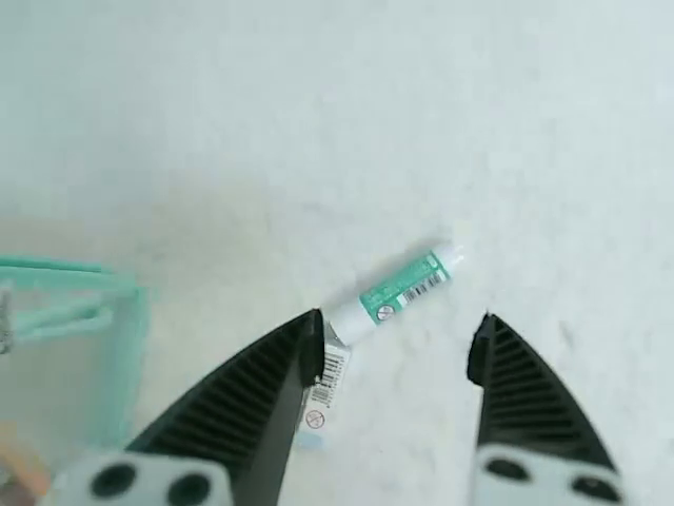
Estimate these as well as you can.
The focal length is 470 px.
Query: Distance of the spot at (535, 248) relative to the marker seen at (397, 287)? Measure in cm. Number only.
Result: 8.9
Query: Give me the range from the camera to the marker seen at (397, 287). Measure in cm. Number only.
Result: 27.7
Query: Depth of the spot at (425, 82) from the viewer? Measure in cm. Number only.
Result: 30.3
